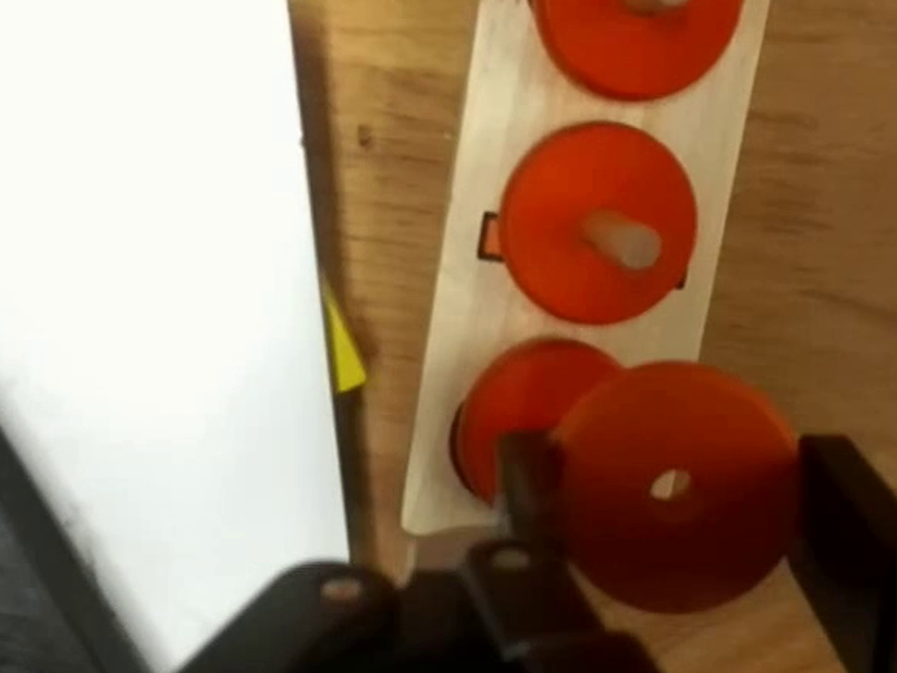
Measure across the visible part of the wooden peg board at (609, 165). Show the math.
Actual size ≈ 5.3 cm
Opposite edges: (458, 142), (732, 184)
Size in the image = √((732 − 458)² + (184 − 142)²) = 277 px
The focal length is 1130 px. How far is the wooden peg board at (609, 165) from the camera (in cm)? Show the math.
Distance from the camera = focal length × actual size / size in the image = 1130 × 5.3 / 277 = 21.6 cm
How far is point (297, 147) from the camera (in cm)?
19.4
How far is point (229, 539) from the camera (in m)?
0.210
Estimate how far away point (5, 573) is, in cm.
19.1
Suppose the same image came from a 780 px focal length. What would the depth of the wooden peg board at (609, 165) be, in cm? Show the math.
Distance from the camera = focal length × actual size / size in the image = 780 × 5.3 / 277 = 14.9 cm
